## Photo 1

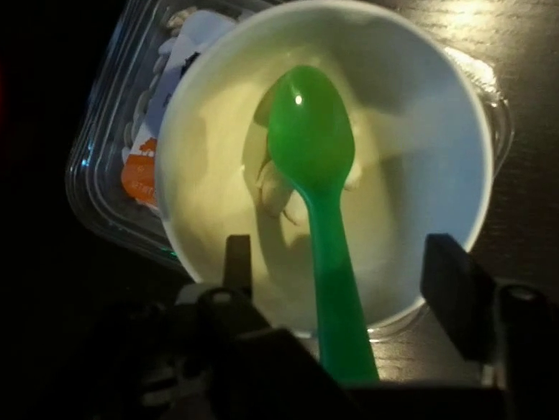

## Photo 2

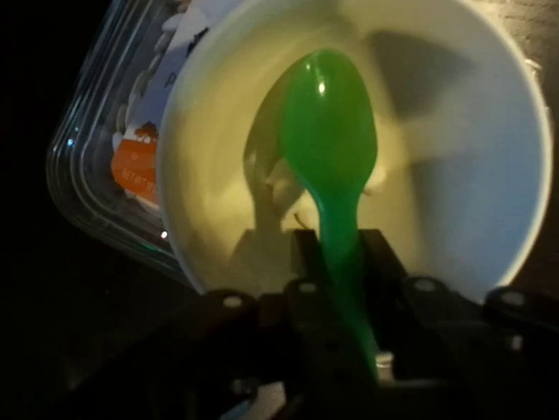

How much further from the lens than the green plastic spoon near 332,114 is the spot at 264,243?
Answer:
26 millimeters.
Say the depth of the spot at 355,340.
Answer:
101 millimeters.
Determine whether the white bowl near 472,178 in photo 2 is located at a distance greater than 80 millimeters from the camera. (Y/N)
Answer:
Y.
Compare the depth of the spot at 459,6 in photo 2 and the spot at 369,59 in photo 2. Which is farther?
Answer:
The spot at 369,59 in photo 2.
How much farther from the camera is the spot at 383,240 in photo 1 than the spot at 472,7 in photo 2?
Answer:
72 millimeters.
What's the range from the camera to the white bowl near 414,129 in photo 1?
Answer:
208 millimeters.
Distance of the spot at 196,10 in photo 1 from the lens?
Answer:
230 millimeters.
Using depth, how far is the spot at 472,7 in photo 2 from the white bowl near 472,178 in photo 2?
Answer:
55 millimeters.
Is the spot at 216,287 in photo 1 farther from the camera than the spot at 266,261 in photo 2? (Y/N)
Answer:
N.
